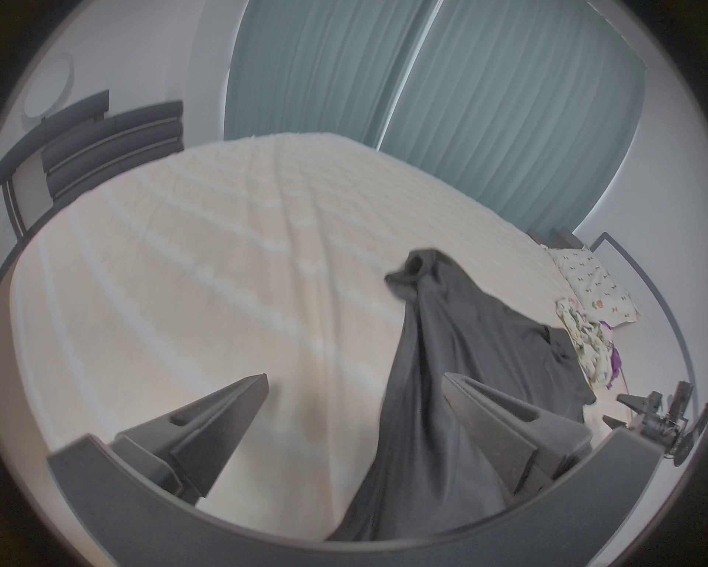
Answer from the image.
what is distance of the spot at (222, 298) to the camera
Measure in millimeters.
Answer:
about 152 millimeters
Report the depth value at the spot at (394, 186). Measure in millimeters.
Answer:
about 532 millimeters
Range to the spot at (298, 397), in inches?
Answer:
about 4.8 inches
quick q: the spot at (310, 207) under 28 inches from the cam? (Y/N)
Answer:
Y
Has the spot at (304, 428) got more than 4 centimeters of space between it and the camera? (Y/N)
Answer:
Y
